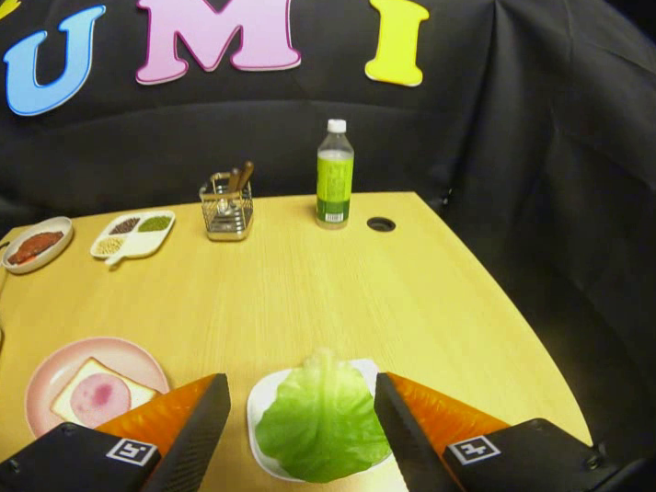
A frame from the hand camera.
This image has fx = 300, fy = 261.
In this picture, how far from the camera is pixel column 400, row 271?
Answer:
The distance between the lens and pixel column 400, row 271 is 0.440 m.
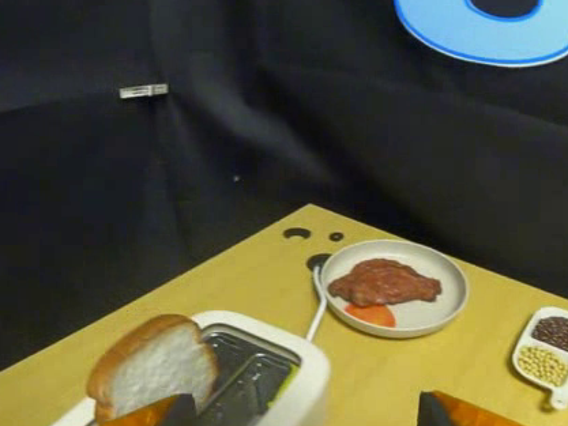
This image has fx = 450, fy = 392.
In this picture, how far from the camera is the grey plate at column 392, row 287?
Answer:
The distance between the lens and the grey plate at column 392, row 287 is 0.590 m.
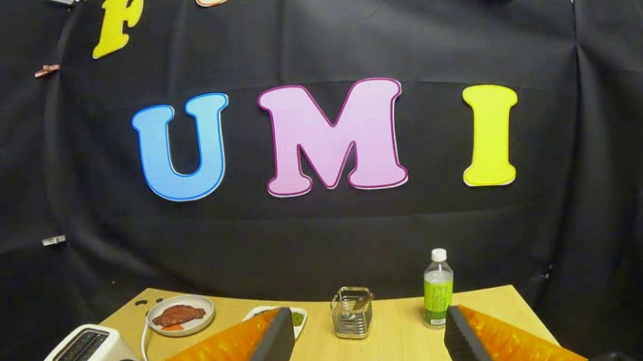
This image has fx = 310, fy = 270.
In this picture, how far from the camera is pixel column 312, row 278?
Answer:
The distance between the lens and pixel column 312, row 278 is 0.858 m.
